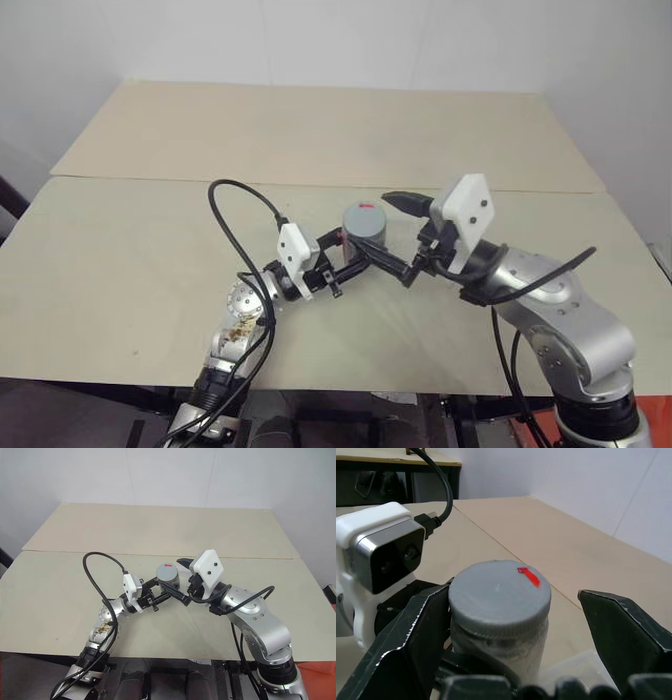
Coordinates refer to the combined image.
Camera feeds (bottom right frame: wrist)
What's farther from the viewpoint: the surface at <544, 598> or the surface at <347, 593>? the surface at <347, 593>
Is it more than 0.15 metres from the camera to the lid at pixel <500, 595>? no
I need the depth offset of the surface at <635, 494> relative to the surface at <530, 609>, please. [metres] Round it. about 0.50 metres
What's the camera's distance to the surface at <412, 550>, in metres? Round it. about 0.14 metres
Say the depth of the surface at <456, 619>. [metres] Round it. about 0.09 metres
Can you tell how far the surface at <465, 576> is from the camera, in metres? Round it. about 0.10 metres
